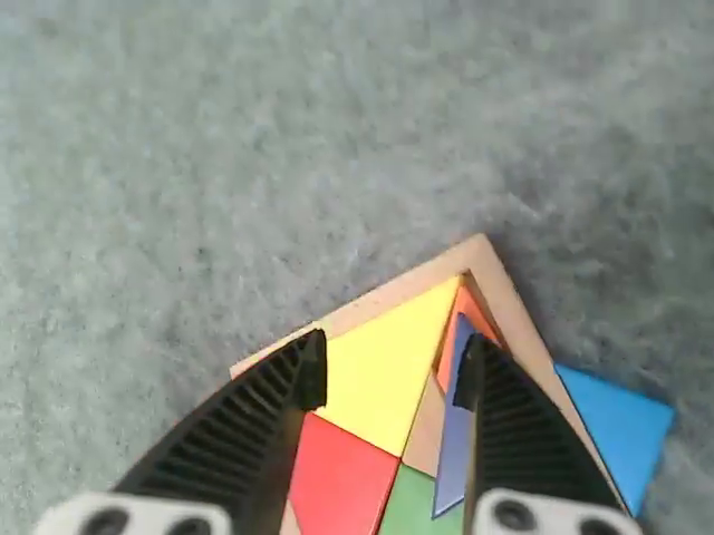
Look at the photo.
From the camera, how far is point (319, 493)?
Close to 19.6 centimeters.
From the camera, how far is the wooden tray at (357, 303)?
Close to 20.2 centimeters.
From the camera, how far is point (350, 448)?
Close to 19.3 centimeters.
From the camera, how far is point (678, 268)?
Close to 15.6 centimeters.
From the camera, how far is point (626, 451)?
Close to 15.5 centimeters.
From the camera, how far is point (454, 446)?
Close to 17.8 centimeters.
